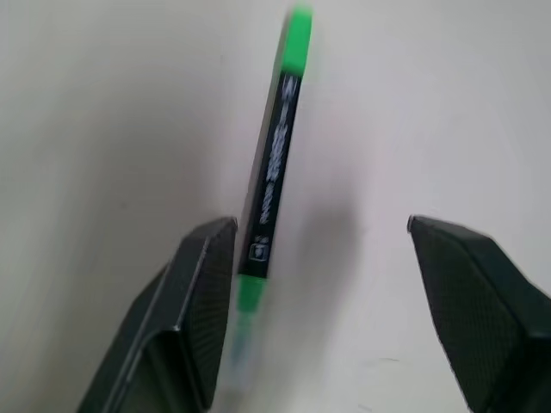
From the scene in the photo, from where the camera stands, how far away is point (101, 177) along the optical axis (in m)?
0.12

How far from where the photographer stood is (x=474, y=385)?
2.70 inches

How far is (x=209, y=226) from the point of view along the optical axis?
0.08 metres

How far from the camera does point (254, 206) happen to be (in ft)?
0.40

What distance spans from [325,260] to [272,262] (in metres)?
0.02

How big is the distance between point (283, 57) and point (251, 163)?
0.04m

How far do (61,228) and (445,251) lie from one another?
114 mm

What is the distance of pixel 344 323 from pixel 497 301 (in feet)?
0.23

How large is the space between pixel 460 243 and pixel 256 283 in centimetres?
6.6

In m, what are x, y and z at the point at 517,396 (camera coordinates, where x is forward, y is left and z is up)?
(0.060, -0.044, -0.034)

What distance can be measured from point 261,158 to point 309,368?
0.08 metres

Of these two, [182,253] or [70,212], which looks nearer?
[182,253]

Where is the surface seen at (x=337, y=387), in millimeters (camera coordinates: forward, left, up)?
(119, -23, -64)

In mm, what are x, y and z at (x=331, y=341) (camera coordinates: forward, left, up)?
(123, -22, -49)

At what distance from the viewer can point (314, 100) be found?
140mm

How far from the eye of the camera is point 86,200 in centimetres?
11.4

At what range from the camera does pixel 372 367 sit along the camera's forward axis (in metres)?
0.12

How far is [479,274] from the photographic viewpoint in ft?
0.21

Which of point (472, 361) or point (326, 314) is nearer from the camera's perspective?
point (472, 361)

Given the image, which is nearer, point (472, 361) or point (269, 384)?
point (472, 361)

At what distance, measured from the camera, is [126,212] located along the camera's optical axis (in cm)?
11.6
